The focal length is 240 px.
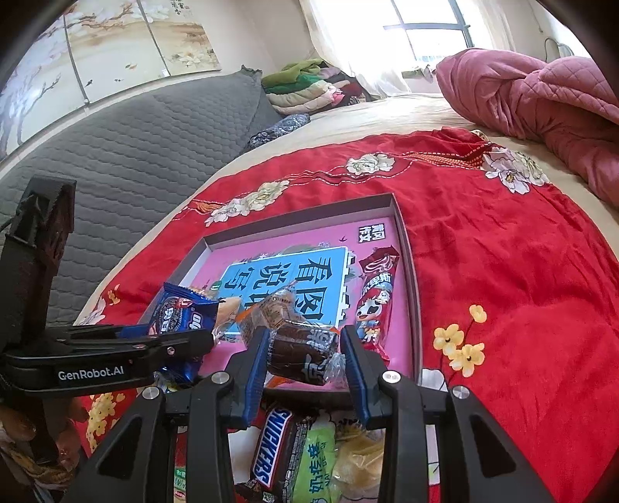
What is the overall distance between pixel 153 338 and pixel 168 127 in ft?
3.492

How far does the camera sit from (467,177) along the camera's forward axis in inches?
10.54

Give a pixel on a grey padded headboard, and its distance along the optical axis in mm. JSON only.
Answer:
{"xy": [135, 147], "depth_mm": 636}

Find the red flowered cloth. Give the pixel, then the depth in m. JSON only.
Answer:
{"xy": [502, 271], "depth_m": 0.154}

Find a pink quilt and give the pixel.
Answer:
(542, 101)

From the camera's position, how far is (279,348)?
102mm

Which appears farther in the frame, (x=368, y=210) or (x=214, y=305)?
(x=368, y=210)

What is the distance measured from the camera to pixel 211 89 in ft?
3.238

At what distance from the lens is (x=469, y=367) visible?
0.118 meters

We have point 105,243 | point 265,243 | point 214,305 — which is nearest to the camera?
point 214,305

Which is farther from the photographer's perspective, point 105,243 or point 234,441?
point 105,243

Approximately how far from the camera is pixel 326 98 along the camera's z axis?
55.44 inches

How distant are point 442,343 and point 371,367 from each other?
0.093 m

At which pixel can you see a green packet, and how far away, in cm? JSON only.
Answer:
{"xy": [317, 461], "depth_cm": 11.1}

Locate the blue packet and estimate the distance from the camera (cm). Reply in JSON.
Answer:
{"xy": [182, 313], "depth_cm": 15.2}

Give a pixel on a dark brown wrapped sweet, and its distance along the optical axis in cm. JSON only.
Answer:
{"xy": [306, 348], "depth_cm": 9.9}

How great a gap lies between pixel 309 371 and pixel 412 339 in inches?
3.38

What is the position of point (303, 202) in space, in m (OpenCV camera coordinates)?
(-0.005, -0.108, 0.364)

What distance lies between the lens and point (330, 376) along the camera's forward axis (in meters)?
0.099

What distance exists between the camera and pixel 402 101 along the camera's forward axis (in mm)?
998

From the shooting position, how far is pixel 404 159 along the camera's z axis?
364mm

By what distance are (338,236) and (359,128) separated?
62.7cm

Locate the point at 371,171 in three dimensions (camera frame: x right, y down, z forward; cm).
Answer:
(11.3, -17.2, 37.6)
